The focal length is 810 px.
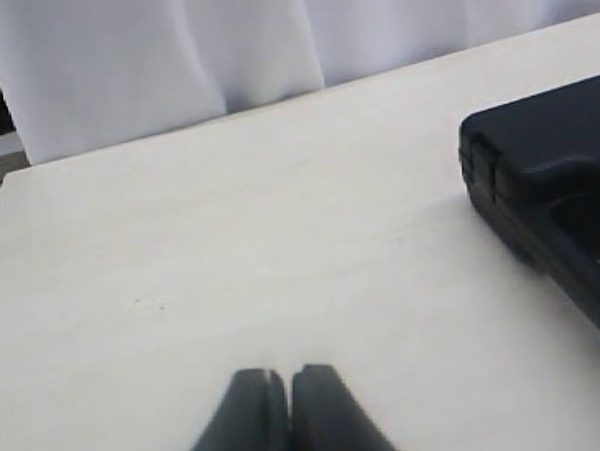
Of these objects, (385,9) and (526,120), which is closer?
(526,120)

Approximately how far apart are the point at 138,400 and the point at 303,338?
0.09 meters

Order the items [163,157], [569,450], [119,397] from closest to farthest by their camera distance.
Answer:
[569,450] < [119,397] < [163,157]

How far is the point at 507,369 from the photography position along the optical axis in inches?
14.58

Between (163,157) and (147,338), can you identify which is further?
(163,157)

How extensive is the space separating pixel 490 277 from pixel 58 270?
280 millimetres

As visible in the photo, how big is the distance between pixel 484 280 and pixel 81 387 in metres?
0.22

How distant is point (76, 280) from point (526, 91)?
347 mm

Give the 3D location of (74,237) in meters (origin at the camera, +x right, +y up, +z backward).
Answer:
(-0.158, -0.009, -0.565)

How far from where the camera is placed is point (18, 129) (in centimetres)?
66.6

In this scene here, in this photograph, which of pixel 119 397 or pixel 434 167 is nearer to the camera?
pixel 119 397

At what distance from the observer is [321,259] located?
0.48 meters

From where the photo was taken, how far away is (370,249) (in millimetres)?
474

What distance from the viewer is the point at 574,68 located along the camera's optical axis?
0.62m

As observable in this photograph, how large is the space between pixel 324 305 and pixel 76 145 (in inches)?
13.20

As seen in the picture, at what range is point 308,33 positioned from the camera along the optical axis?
663mm

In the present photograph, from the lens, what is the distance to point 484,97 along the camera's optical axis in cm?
60.8

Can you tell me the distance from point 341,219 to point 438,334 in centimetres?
13.1

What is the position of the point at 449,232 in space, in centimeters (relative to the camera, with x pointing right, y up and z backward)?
(8.6, -0.4, -47.0)

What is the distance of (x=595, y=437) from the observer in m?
0.33

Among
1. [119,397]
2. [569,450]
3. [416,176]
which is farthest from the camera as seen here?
[416,176]

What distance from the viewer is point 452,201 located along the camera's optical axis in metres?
0.50

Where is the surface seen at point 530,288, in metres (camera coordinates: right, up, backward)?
(0.116, -0.032, -0.413)
